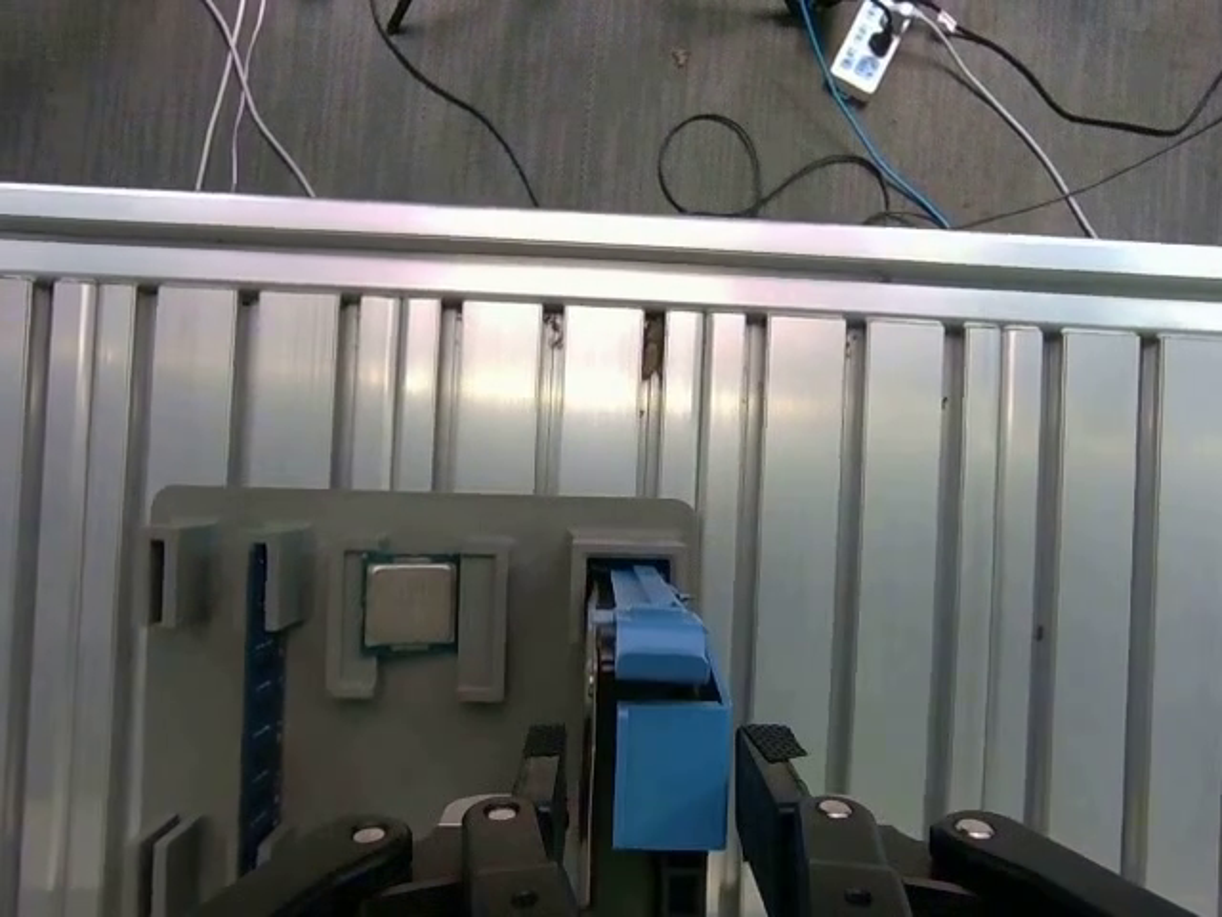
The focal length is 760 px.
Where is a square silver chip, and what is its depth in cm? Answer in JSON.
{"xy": [409, 593], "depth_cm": 27.6}
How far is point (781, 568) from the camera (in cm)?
29.7
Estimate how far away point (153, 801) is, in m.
0.282
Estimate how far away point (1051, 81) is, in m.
1.171
